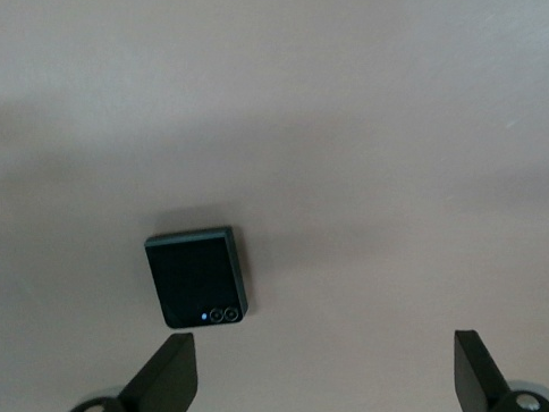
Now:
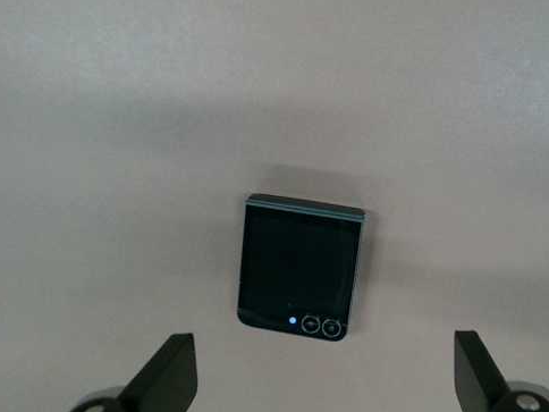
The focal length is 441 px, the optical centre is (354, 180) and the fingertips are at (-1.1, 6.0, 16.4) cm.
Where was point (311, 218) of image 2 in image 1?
[193, 243]
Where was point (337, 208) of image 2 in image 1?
[210, 230]
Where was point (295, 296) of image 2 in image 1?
[201, 299]
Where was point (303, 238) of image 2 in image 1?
[191, 258]
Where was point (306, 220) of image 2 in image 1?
[191, 245]
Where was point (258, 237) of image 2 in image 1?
[162, 267]
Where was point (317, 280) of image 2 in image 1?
[210, 284]
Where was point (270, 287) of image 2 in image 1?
[181, 298]
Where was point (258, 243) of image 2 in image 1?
[161, 270]
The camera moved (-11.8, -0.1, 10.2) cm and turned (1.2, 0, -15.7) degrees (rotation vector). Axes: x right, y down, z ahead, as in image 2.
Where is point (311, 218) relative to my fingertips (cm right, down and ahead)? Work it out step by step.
Same point in image 1: (193, 243)
Lens distortion: small
Without the rotation = (193, 243) rotated by (-1.2, 0, 15.7) degrees = (180, 206)
Shift in x = 180 - 311 = -131 px
Pixels from centre = 180 - 354 = -174 px
Depth = (focal length · move right - pixels from centre · move ahead) / shift = (441 · (-11.8) - (-174) · 10.2) / (-131) = (-5203.8 - (-1774.8)) / (-131) = -3429 / (-131) = 26.2 cm
Right of the camera = (x - centre x) · depth / focal length = (311 - 354) · 26.2 / 441 = -2.6 cm
Down from the camera = (y - centre y) · depth / focal length = (218 - 180) · 26.2 / 441 = 2.3 cm
From the fingertips = (right, down, depth) - fingertips = (-2.6, 2.3, 26.2) - (-1.1, 6.0, 16.4) = (-1.5, -3.7, 9.8) cm
Between the fingers? no
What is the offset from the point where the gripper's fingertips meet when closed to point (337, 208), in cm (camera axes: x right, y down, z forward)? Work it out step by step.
Same point in image 1: (210, 230)
Lens distortion: small
Without the rotation = (210, 230) rotated by (-1.2, 0, 15.7) degrees = (200, 198)
Shift in x = 200 - 337 = -137 px
Pixels from centre = 200 - 354 = -154 px
Depth = (focal length · move right - pixels from centre · move ahead) / shift = (441 · (-11.8) - (-154) · 10.2) / (-137) = (-5203.8 - (-1570.8)) / (-137) = -3633 / (-137) = 26.5 cm
Right of the camera = (x - centre x) · depth / focal length = (337 - 354) · 26.5 / 441 = -1.0 cm
Down from the camera = (y - centre y) · depth / focal length = (208 - 180) · 26.5 / 441 = 1.7 cm
From the fingertips = (right, down, depth) - fingertips = (-1.0, 1.7, 26.5) - (-1.1, 6.0, 16.4) = (0.1, -4.3, 10.1) cm
Between the fingers? no
